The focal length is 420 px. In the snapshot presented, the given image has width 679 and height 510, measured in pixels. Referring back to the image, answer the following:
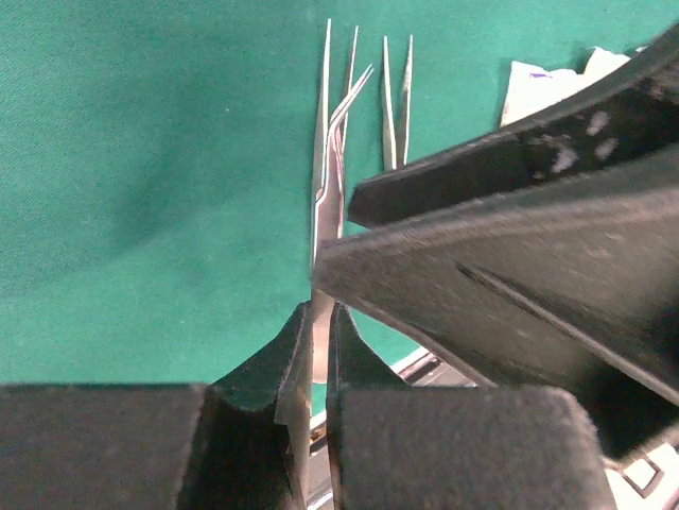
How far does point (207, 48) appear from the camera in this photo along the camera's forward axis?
0.535 feet

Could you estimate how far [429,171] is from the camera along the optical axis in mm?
119

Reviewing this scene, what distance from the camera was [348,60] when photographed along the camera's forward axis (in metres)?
0.20

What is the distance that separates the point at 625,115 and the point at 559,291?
5.0cm

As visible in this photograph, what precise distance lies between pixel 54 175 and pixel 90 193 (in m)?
0.01

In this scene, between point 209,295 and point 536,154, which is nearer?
point 536,154

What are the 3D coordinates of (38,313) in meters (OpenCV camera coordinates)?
(-0.123, 0.022, 0.166)

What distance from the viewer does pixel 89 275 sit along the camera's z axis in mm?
172

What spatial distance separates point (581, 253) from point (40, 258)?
181 millimetres

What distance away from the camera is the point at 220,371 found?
0.23 metres

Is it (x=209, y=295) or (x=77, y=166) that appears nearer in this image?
(x=77, y=166)

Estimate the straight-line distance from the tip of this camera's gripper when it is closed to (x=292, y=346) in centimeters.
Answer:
4.8

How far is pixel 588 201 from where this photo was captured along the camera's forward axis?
0.07m

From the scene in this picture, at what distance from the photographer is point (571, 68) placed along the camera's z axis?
307 mm

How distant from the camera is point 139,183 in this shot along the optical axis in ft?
0.55

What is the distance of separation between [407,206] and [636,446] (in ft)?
0.26

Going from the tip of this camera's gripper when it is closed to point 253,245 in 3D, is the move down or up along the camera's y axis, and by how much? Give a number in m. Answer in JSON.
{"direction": "up", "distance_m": 0.026}

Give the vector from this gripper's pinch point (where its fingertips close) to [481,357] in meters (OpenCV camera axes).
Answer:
(0.040, 0.004, -0.050)

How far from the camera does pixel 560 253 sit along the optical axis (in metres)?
0.08

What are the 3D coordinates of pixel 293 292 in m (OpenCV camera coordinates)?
(-0.029, 0.019, 0.241)

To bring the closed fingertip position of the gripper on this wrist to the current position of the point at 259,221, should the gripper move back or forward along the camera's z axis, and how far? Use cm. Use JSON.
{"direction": "forward", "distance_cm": 5.9}

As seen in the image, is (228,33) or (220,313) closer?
(228,33)

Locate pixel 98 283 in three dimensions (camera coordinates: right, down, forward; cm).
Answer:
(-10.4, 1.0, 17.5)

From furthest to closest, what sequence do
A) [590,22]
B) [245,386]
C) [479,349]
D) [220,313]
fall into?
1. [590,22]
2. [220,313]
3. [479,349]
4. [245,386]

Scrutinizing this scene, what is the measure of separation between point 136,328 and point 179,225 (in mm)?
54

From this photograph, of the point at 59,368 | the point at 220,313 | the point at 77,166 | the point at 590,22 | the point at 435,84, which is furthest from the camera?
the point at 590,22
